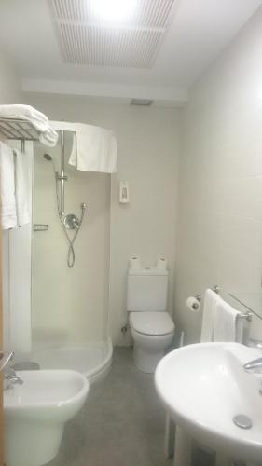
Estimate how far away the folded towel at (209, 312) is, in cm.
188.8
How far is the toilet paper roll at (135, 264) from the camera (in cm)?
296.1
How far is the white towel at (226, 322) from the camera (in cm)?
168.2
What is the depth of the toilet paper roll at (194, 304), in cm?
220.7
